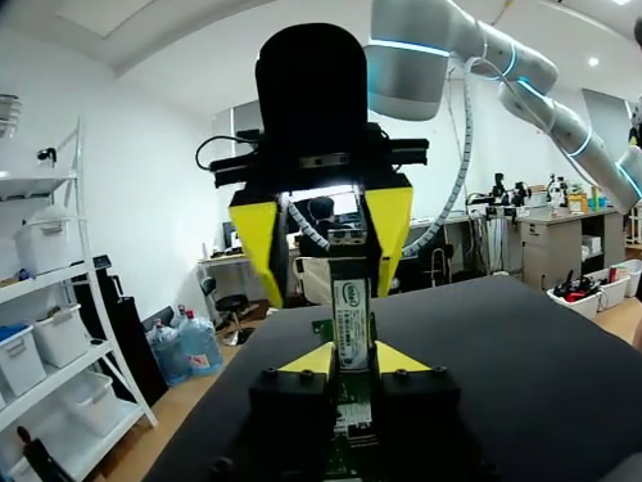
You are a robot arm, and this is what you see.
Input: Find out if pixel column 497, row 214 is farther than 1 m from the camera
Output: yes
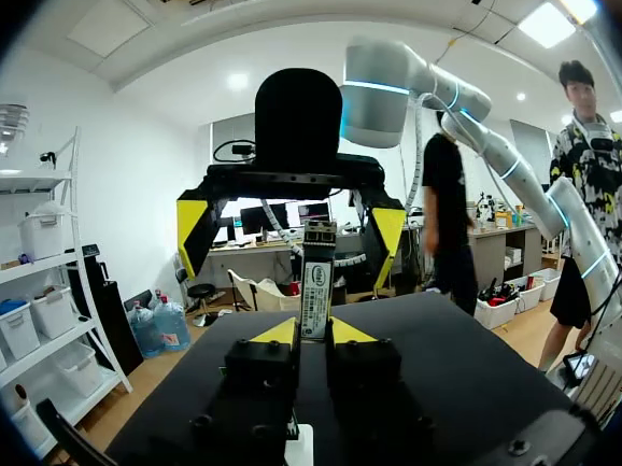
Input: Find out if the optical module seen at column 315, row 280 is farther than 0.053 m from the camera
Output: yes
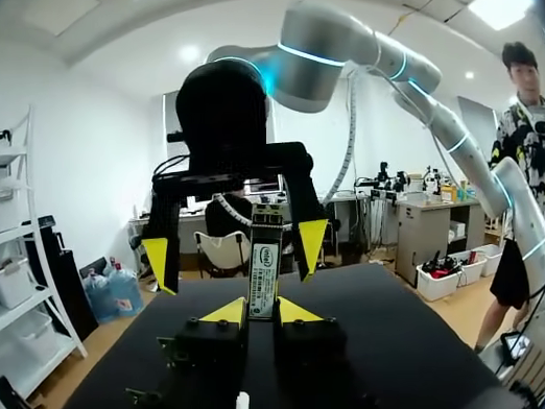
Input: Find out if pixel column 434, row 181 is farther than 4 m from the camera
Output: no
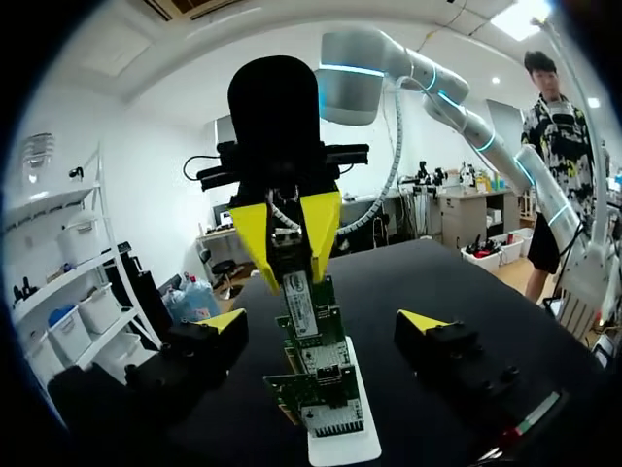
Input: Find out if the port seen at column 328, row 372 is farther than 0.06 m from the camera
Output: yes
